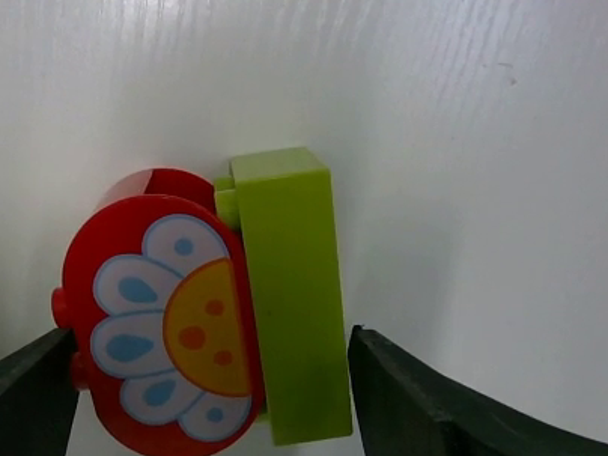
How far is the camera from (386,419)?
11.5 cm

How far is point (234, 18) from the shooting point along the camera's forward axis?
0.444ft

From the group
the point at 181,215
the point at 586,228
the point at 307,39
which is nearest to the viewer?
the point at 181,215

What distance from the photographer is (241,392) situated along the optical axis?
0.409 ft

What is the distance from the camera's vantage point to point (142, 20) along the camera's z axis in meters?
0.132

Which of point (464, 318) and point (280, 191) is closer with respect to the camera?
point (280, 191)

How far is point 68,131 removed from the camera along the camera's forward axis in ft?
0.445

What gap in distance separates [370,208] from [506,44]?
0.161 feet

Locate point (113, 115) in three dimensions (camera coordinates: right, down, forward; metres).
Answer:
(-0.045, -0.026, 0.136)

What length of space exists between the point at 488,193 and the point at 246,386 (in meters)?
0.079

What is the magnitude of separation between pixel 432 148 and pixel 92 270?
0.284 ft

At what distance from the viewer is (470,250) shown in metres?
0.160

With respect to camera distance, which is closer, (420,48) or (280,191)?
(280,191)

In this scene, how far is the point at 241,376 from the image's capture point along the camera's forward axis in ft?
0.406

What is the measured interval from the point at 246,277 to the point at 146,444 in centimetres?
4.5

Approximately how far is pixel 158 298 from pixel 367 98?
0.227 feet

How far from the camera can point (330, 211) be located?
0.387 ft

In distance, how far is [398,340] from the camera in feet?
0.538

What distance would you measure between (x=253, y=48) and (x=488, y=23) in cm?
5.5

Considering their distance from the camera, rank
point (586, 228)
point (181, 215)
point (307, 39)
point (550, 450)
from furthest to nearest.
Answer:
point (586, 228) → point (307, 39) → point (181, 215) → point (550, 450)

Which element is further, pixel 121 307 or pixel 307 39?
pixel 307 39

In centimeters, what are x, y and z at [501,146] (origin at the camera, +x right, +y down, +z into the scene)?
(4.9, -2.0, 15.3)

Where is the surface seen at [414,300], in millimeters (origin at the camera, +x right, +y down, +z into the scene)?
(29, 20, 161)
